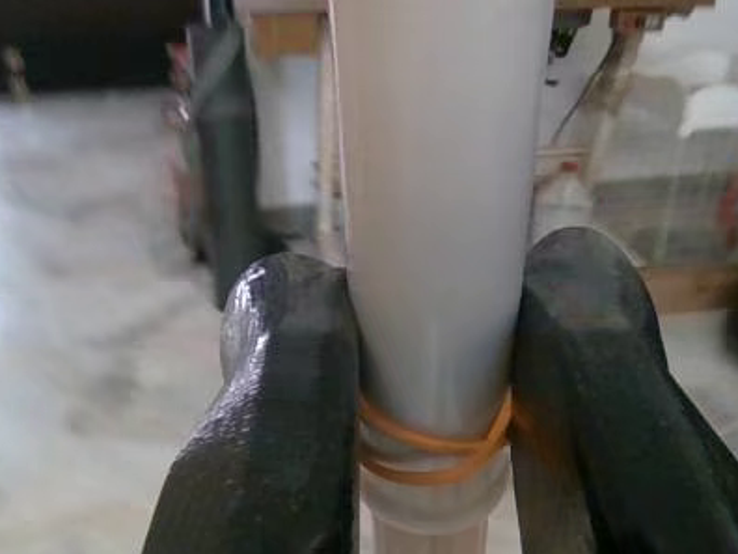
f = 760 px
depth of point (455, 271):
7.9 cm
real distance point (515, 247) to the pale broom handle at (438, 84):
2.2 cm
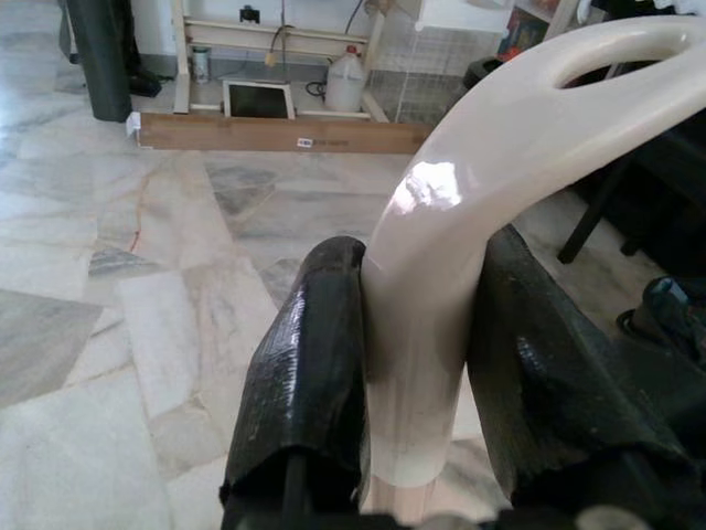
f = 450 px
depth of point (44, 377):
82.3 cm
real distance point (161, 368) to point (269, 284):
31.3 cm
